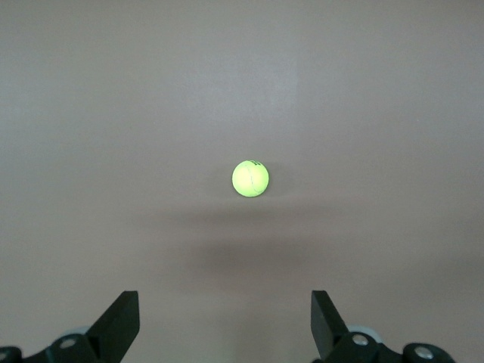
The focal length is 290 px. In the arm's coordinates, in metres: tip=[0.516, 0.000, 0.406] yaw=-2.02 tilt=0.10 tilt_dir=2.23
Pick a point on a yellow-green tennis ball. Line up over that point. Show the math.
Yellow-green tennis ball: at (251, 174)
Going straight down, the gripper lands at: (247, 184)
Gap right in the image: about 0.008 m
Gap up in the image: about 0.018 m
Image right, in the arm's axes = (cos(yaw), sin(yaw)) = (cos(-2.02), sin(-2.02)) = (-0.434, -0.901)
Image up, in the arm's axes = (-sin(yaw), cos(yaw)) = (0.901, -0.434)
Move = gap right * image right + gap up * image up = 0.008 * (-0.434, -0.901) + 0.018 * (0.901, -0.434) = (0.013, -0.015) m
Target = tip + move = (0.516, 0.000) + (0.013, -0.015) = (0.529, -0.015) m
Distance to move = sqrt(0.013^2 + (-0.015)^2) = 0.01985 m
Already lined up (within 0.02 m)? 0.01985 < 0.02, so yes
